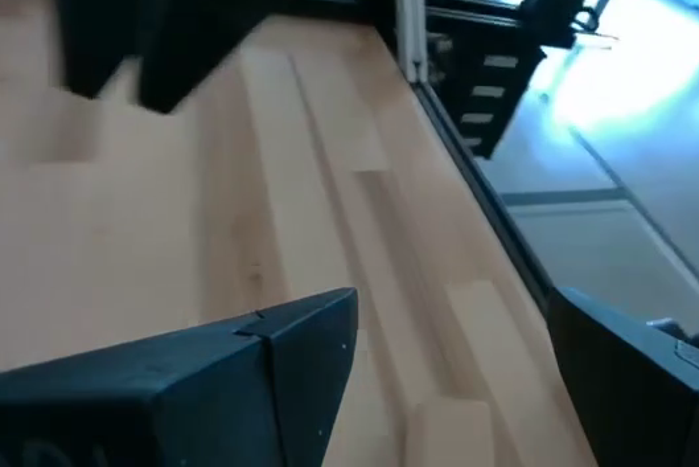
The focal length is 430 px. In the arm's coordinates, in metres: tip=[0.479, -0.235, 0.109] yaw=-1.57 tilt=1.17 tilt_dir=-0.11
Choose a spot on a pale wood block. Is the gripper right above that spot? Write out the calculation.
Pale wood block: at (449, 433)
Where the gripper would land: (373, 452)
Gap right in the image ≈ 0.034 m
Gap up in the image ≈ 0.011 m
Image right, in the arm's axes = (cos(yaw), sin(yaw)) = (cos(-1.57), sin(-1.57)) = (0.001, -1.000)
Image up, in the arm's axes = (-sin(yaw), cos(yaw)) = (1.000, 0.001)
Move = gap right · image right + gap up · image up = 0.034 · (0.001, -1.000) + 0.011 · (1.000, 0.001) = (0.011, -0.034) m
Goal = tip + move = (0.479, -0.235) + (0.011, -0.034) = (0.490, -0.269) m
Distance to move = √(0.011² + (-0.034)²) = 0.036 m
Lined up (within 0.02 m)? 0.036 ≥ 0.02, so no
